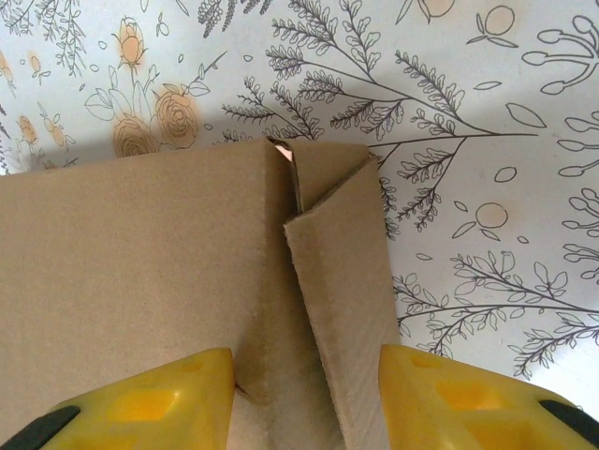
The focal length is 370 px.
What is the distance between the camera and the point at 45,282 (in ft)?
0.48

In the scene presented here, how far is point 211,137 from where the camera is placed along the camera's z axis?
16.3 cm

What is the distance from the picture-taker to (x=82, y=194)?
0.13 m

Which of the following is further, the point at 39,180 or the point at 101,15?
the point at 101,15

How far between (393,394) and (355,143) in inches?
3.01

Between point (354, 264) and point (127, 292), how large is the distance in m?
0.07

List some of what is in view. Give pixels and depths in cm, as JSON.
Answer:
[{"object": "box", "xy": [141, 254], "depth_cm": 11.3}]

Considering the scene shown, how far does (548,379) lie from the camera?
127 mm

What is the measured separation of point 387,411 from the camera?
0.09 metres

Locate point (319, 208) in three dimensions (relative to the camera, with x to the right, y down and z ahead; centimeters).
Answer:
(0.4, -0.4, 9.1)

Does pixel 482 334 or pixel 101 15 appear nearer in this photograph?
pixel 482 334

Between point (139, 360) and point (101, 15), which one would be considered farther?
point (101, 15)

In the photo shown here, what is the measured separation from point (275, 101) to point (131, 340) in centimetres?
9.8

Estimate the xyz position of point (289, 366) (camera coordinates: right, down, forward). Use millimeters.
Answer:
(-3, 36, 94)

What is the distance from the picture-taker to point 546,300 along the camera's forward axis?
11.7cm

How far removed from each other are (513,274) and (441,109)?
0.191 ft

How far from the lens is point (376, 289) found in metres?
0.12

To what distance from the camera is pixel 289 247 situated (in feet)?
0.30
